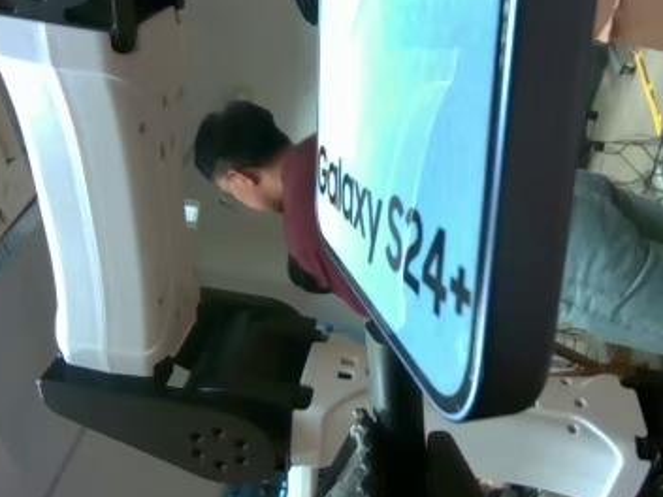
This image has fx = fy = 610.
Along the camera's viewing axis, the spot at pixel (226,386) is 34.3 centimetres out.
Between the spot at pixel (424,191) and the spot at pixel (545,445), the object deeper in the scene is the spot at pixel (545,445).
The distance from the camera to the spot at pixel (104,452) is 448.2 centimetres.
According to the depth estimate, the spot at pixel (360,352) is 37.2 centimetres from the camera.
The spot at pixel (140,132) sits 26.2 centimetres from the camera.
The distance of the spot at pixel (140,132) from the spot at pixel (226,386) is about 14.8 centimetres.
